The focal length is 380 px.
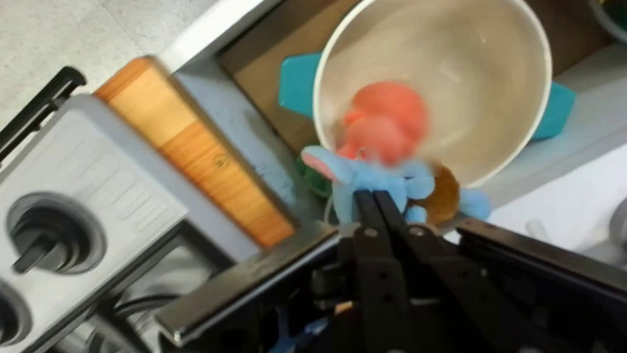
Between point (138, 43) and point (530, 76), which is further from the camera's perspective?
point (138, 43)

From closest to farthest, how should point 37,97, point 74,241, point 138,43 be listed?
point 74,241 < point 37,97 < point 138,43

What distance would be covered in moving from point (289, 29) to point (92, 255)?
0.570 ft

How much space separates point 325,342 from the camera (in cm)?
7.9

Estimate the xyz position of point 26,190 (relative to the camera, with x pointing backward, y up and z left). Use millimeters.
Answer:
(-180, -7, 137)

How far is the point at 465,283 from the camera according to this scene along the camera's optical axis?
0.302 ft

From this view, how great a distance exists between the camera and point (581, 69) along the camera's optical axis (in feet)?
0.805

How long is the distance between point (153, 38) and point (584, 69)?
689 millimetres

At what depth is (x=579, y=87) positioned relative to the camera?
23.3 cm

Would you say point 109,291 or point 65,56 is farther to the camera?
point 65,56

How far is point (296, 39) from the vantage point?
0.805ft

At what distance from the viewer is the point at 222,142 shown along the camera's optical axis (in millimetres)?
188

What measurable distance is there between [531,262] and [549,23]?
8.01 inches

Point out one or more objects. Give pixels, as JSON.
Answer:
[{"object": "blue toy", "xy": [374, 180]}]

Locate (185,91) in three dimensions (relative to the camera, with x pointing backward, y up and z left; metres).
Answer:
(-0.183, 0.041, 0.062)

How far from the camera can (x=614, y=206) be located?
19.1 centimetres

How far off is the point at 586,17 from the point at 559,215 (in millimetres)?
136

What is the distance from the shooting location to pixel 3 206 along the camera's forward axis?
184 mm
